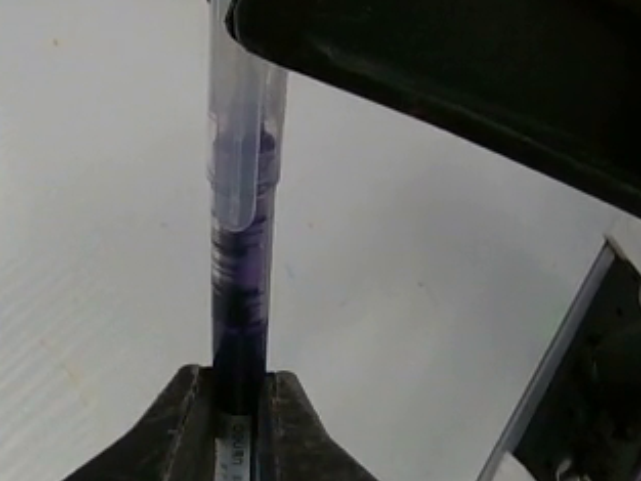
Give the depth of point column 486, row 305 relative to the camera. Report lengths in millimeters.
452 millimeters
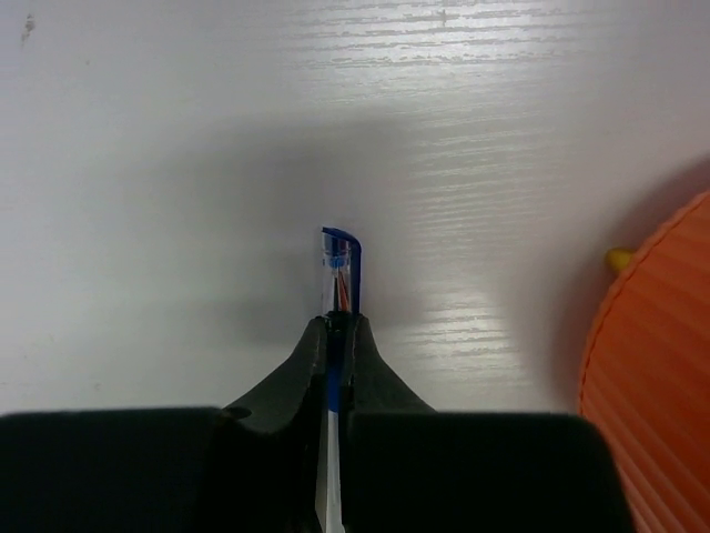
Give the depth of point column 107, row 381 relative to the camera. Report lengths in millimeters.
163 millimeters
